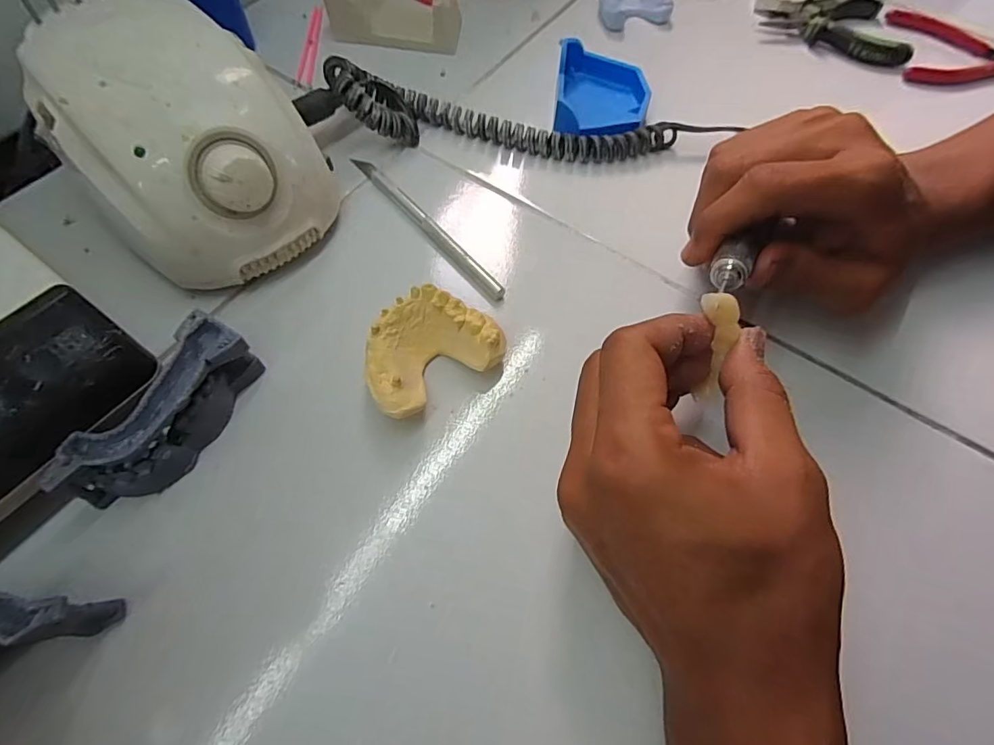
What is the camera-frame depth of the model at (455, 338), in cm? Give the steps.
Edges: (369, 393), (494, 319)
Actual span parallel to the image plane ≈ 7.0 cm
Span in pixels = √((494 - 369)² + (393 - 319)²) = 145 px
Focal length ≈ 500 px
Depth = focal length × actual span / span in pixels = 500 × 7.0 / 145 = 24.1 cm
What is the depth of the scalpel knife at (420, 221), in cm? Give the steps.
Edges: (357, 159), (502, 299)
Actual span parallel to the image plane ≈ 11.8 cm
Span in pixels = √((502 - 357)² + (299 - 159)²) = 202 px
Depth = focal length × actual span / span in pixels = 500 × 11.8 / 202 = 29.2 cm
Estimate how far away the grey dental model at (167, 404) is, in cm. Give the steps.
Edges: (240, 335), (78, 497)
Actual span parallel to the image plane ≈ 10.0 cm
Span in pixels = √((240 - 78)² + (497 - 335)²) = 229 px
Depth = focal length × actual span / span in pixels = 500 × 10.0 / 229 = 21.8 cm
